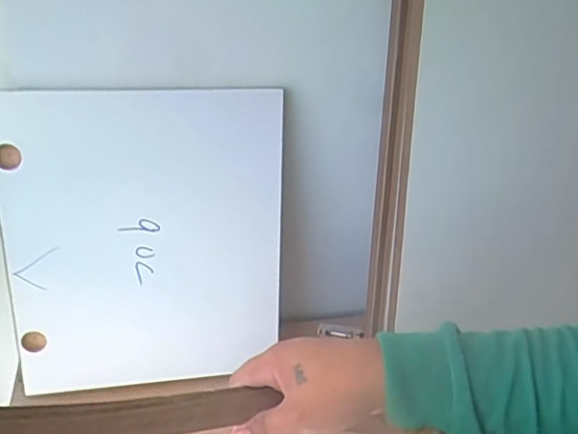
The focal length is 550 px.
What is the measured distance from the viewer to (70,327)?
82.0cm

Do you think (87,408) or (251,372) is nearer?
(87,408)

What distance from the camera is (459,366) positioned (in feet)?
1.248

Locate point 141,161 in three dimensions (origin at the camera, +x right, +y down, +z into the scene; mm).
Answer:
(-212, -79, 784)

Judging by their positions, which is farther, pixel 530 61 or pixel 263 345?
pixel 263 345

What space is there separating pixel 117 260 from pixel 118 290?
4.7 centimetres

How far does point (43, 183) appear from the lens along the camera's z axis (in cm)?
74.9

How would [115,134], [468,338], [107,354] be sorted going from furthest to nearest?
[107,354]
[115,134]
[468,338]

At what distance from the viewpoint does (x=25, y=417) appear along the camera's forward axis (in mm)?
333

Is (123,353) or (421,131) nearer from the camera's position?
(421,131)

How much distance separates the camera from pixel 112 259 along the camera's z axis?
0.800 metres

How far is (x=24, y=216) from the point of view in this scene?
75.4cm

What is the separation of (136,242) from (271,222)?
0.667 feet

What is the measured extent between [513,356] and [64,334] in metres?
0.661

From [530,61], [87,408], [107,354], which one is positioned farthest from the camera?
[107,354]

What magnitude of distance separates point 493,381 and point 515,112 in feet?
1.389

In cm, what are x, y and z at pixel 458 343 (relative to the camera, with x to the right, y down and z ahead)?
(11.8, 8.9, 39.2)

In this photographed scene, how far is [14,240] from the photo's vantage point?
29.93 inches

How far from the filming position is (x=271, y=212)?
0.836m

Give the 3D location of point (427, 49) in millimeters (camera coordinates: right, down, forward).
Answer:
(120, -146, 486)

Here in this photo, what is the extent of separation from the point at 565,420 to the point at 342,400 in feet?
0.479

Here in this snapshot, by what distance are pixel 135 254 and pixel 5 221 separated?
0.182 metres

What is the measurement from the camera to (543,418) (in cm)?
37.3
